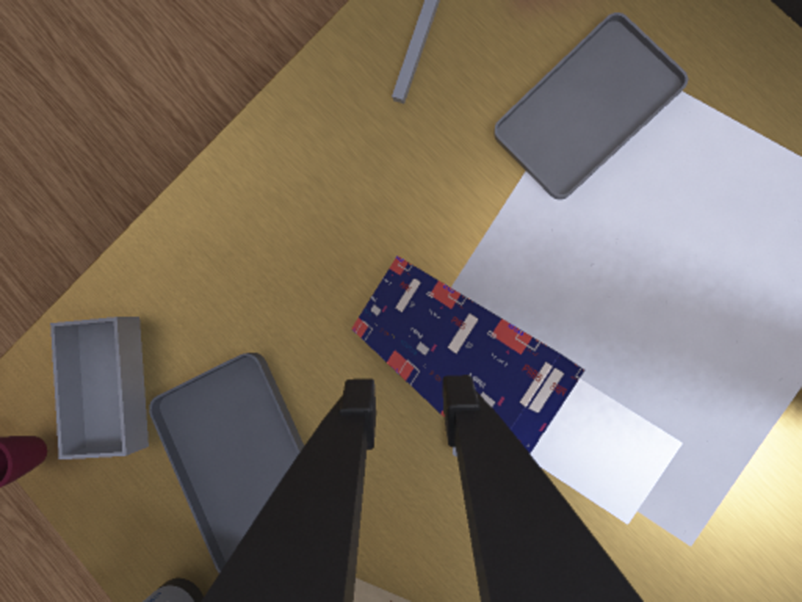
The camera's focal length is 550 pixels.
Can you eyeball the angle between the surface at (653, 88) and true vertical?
Approx. 90 deg

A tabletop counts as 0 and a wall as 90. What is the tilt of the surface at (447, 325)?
Approx. 46 deg

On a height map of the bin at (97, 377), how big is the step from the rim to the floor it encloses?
Approx. 3.1 cm

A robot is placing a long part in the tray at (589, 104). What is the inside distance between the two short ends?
Approx. 14.1 cm

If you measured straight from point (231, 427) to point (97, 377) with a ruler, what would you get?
Approx. 14.2 cm

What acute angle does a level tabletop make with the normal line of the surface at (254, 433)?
Approx. 90 deg

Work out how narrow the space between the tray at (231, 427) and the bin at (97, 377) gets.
Approx. 1.3 cm

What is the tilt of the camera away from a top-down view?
Approx. 8 deg

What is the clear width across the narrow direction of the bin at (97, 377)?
Approx. 5.9 cm

